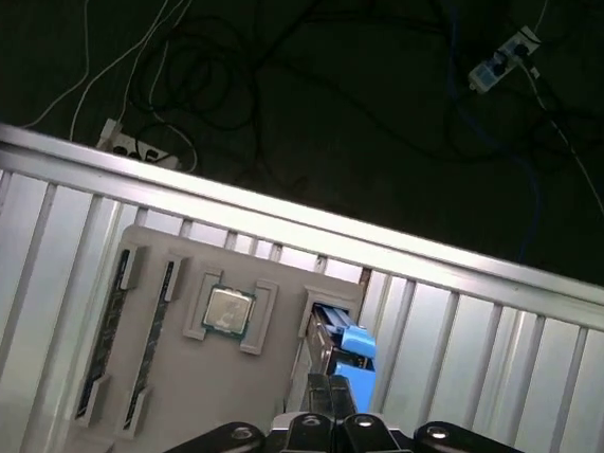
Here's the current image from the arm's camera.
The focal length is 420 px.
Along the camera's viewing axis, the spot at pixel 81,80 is 1.21 meters out.
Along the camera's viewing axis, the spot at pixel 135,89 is 1.21 meters out.
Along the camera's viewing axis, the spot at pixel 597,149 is 1.20 meters out.
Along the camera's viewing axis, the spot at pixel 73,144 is 0.36 meters out.
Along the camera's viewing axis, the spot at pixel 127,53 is 1.22 meters out.
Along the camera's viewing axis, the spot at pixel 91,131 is 1.20 meters out.
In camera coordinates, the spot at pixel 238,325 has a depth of 0.33 meters.
